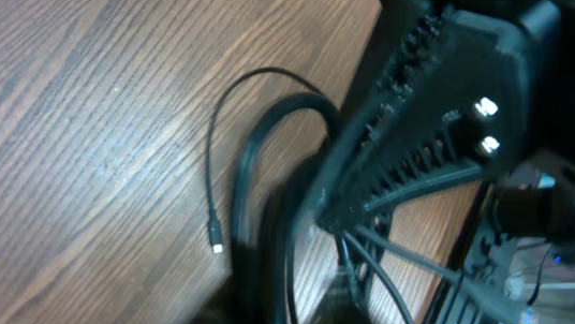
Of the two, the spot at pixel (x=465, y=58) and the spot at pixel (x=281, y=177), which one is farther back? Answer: The spot at pixel (x=281, y=177)
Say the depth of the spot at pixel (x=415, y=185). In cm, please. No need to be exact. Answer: 13 cm
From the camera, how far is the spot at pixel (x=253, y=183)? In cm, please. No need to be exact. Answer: 36 cm
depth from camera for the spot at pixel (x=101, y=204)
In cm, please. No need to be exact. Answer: 30 cm
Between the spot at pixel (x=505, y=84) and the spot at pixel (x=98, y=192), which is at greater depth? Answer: The spot at pixel (x=98, y=192)
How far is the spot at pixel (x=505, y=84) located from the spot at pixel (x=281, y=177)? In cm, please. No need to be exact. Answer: 29 cm
